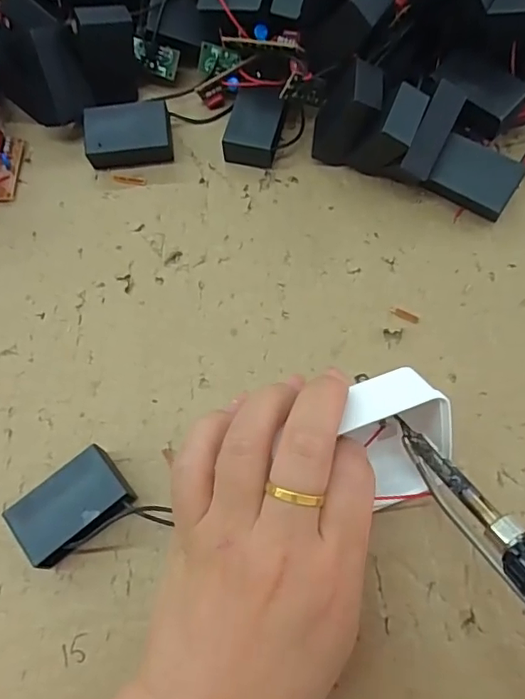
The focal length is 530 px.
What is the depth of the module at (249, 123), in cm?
31.1
